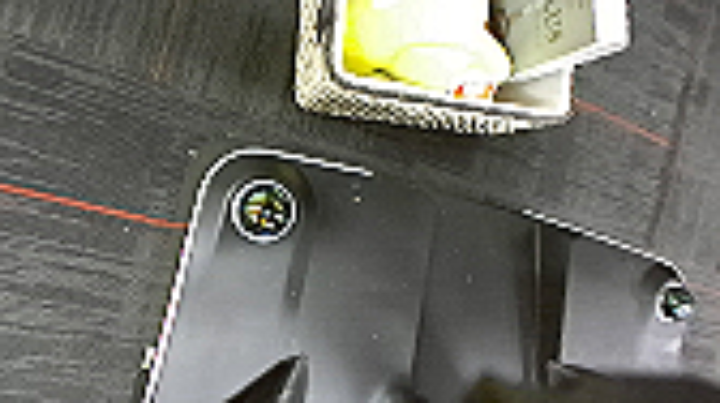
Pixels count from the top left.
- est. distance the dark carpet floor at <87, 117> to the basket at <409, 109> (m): 0.443
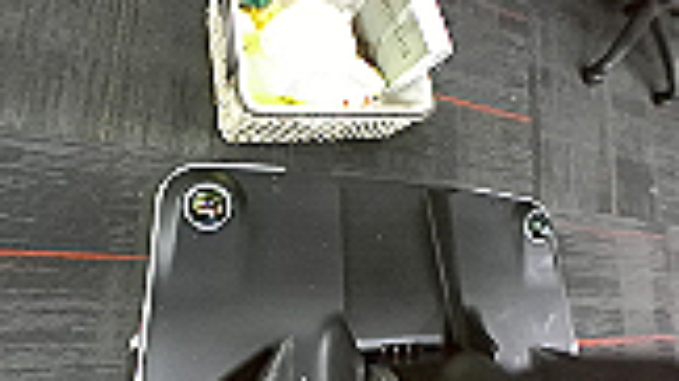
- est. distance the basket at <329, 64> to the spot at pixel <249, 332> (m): 0.442
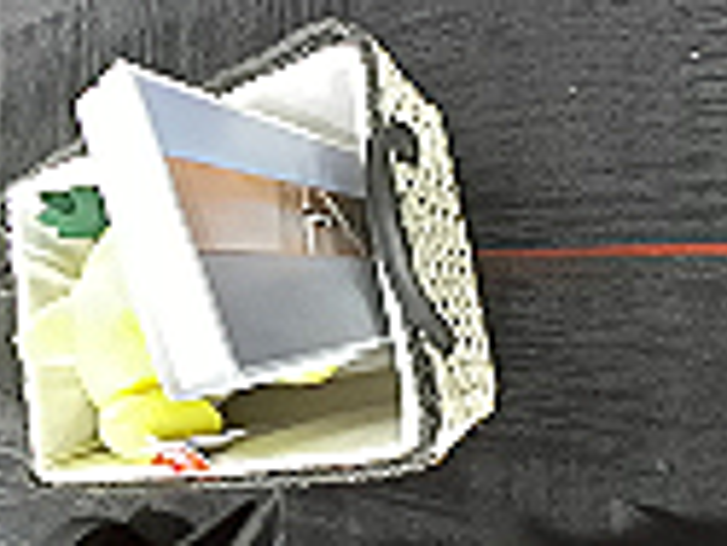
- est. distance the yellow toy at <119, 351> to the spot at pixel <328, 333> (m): 0.176
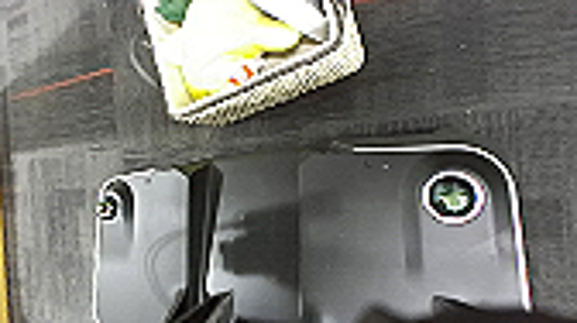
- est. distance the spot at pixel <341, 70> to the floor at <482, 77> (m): 0.242
